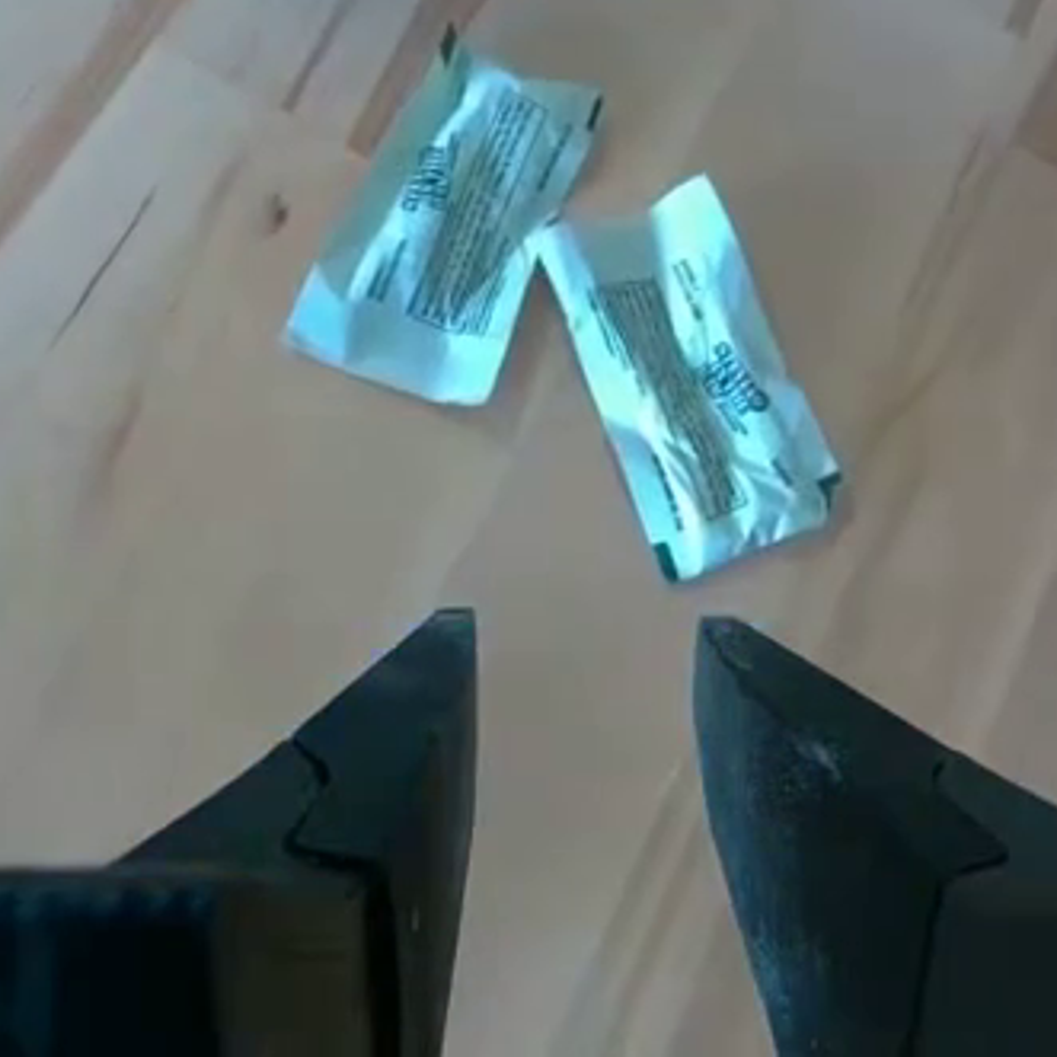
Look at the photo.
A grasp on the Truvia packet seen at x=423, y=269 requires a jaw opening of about 1.2 inches.
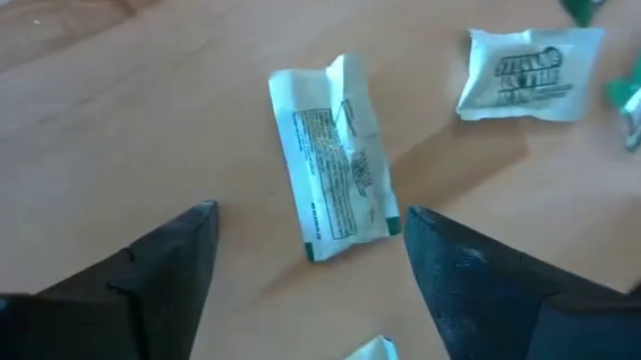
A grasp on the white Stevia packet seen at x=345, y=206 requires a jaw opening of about 1.2 inches.
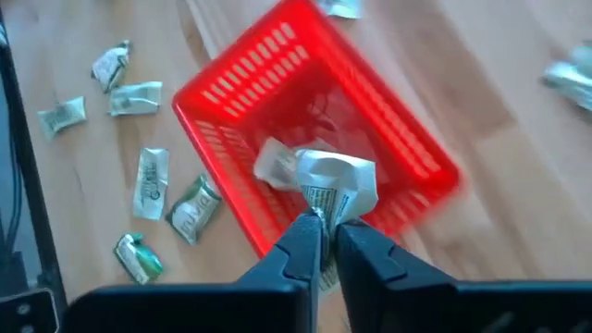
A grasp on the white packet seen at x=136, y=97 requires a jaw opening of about 1.2 inches.
